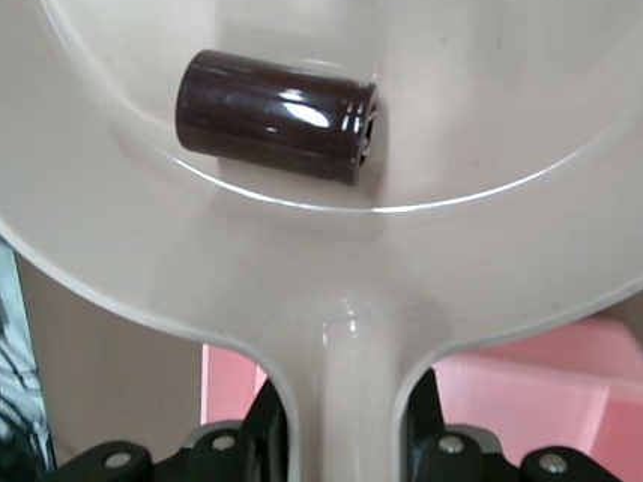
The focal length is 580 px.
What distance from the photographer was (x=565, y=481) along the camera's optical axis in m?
0.10

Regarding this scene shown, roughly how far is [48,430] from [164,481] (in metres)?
0.56

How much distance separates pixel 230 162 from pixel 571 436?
1.438 ft

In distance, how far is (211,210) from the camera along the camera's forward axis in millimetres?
181

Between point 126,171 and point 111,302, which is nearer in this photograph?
point 111,302

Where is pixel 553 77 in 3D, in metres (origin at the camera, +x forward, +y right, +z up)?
(0.164, 0.069, 0.049)

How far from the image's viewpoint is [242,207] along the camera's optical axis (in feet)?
0.61

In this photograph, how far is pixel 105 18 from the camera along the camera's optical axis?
176mm

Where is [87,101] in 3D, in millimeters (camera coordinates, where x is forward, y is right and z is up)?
(179, -69, 42)

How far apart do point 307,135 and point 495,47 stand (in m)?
0.06

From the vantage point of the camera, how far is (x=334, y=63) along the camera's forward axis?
174mm

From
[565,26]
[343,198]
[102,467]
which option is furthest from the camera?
[343,198]

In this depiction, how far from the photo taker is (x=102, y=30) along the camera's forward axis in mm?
177

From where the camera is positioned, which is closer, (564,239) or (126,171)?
(564,239)

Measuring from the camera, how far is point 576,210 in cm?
15.9

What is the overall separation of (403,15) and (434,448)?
11.8cm

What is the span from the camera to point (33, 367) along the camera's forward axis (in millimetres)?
580

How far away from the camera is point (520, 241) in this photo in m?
0.16

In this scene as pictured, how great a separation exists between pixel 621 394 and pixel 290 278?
0.29 m

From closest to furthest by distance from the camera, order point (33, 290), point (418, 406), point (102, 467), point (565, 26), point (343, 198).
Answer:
point (102, 467) < point (418, 406) < point (565, 26) < point (343, 198) < point (33, 290)

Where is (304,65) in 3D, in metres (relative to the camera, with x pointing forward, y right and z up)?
(0.175, -0.005, 0.054)

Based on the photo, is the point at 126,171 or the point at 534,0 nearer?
the point at 534,0

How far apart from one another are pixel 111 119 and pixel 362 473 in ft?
0.41
